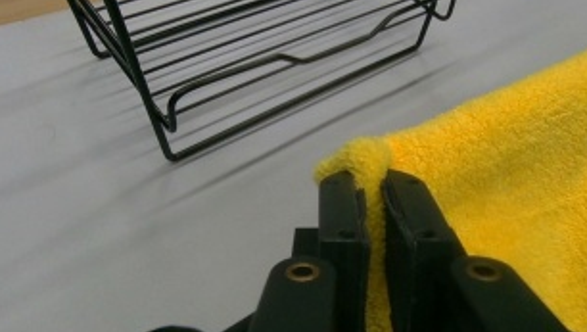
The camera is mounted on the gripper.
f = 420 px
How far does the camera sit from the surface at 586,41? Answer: 12.9in
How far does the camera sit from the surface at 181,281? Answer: 7.6in
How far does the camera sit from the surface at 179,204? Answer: 8.6in
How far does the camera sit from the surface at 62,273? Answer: 7.6in
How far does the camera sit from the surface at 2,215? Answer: 8.3in
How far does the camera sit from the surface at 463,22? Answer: 13.3in
